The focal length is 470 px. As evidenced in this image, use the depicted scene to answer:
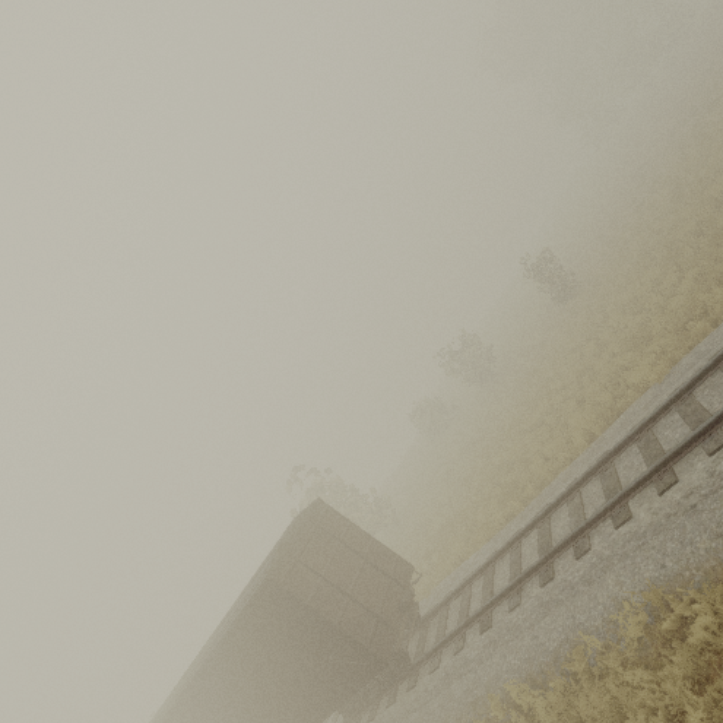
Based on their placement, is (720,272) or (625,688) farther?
(720,272)

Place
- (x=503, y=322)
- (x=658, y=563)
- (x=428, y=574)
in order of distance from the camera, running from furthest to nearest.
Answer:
(x=503, y=322) → (x=428, y=574) → (x=658, y=563)

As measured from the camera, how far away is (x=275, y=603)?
11520 mm

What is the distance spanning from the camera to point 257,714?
1333 centimetres

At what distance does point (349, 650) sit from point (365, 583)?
1.80m

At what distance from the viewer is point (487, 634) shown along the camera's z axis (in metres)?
10.2

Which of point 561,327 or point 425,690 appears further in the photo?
point 561,327

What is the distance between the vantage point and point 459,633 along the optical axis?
1122 centimetres

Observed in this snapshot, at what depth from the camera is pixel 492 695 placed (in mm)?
8917

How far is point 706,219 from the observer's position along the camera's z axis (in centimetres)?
1515

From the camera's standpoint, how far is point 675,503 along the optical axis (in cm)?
785

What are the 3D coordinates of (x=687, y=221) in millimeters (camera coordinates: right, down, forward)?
(11403, -4836, 16774)

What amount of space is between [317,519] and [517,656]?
6466 mm

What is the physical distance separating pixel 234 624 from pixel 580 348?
1553cm

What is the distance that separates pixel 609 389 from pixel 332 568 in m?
9.47

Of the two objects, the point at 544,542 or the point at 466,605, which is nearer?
the point at 544,542

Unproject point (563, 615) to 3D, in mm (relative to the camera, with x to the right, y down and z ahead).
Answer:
(3828, 4849, 8654)

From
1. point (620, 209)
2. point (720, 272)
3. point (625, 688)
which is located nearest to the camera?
point (625, 688)

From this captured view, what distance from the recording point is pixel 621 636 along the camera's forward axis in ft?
24.2
